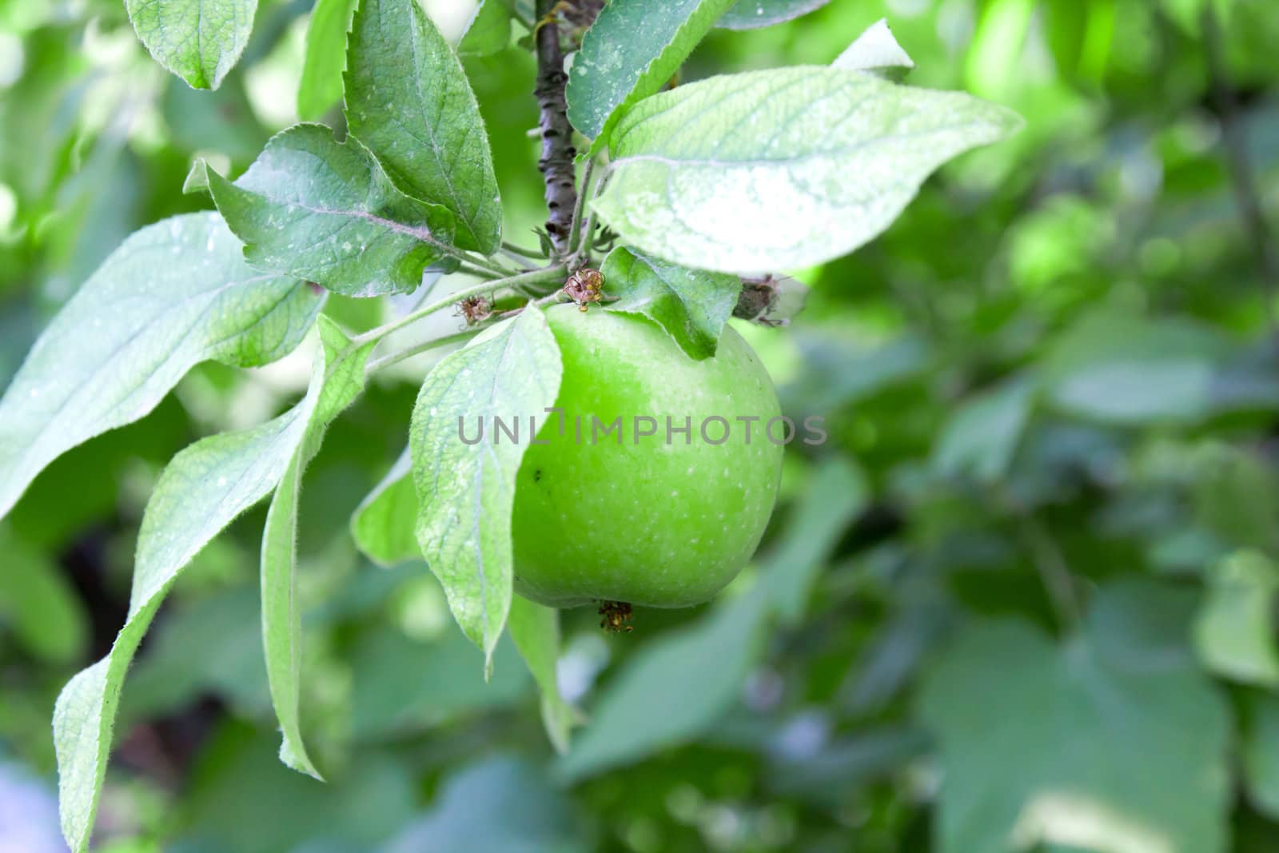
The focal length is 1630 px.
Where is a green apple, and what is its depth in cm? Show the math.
Location: (645, 479)
Opposite edges: (594, 601), (727, 328)
Span in pixels = √((727 − 594)² + (601 − 328)²) = 304 px
Real span ≈ 6.4 cm
Depth = focal length × real span / span in pixels = 1630 × 6.4 / 304 = 34.3 cm
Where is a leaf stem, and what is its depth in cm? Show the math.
Location: (466, 293)
Opposite edges: (353, 339), (563, 268)
Span in pixels = √((563 − 353)² + (339 − 268)²) = 222 px
Real span ≈ 4.6 cm
Depth = focal length × real span / span in pixels = 1630 × 4.6 / 222 = 33.8 cm
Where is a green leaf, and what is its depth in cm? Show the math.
Location: (285, 540)
Opposite edges: (281, 759), (332, 321)
Span in pixels = √((332 − 281)² + (759 − 321)²) = 441 px
Real span ≈ 8.1 cm
Depth = focal length × real span / span in pixels = 1630 × 8.1 / 441 = 29.9 cm
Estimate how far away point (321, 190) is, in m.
0.334
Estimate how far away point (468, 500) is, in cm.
29.6
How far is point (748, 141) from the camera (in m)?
0.291
